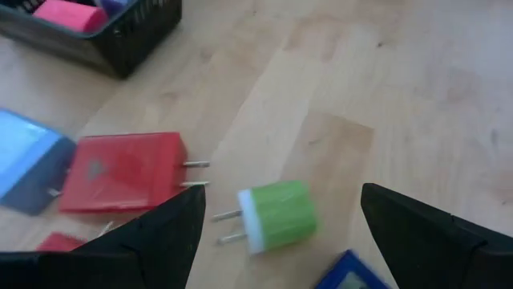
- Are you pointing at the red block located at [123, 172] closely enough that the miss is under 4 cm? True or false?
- False
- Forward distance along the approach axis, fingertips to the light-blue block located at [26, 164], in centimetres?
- Something like 2.9 cm.
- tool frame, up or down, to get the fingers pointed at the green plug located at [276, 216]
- The gripper should go down.
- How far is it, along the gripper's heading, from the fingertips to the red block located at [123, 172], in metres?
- Roughly 0.026 m.
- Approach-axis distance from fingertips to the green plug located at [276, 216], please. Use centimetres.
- I'd say 1.5 cm.
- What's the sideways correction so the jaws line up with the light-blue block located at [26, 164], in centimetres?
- About 13.5 cm left.
